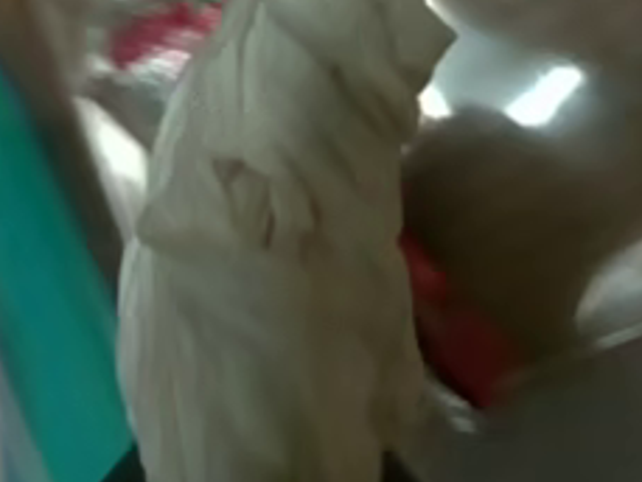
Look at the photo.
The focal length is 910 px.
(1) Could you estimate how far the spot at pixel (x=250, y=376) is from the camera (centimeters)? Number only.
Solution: 7.7
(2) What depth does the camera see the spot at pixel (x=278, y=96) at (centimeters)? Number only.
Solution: 8.1
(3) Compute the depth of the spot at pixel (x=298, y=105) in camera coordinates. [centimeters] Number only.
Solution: 8.1
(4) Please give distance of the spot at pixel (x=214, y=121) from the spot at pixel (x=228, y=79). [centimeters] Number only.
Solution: 0.4
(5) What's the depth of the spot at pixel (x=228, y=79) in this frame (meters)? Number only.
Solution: 0.082
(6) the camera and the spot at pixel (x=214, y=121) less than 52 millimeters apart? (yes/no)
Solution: No.
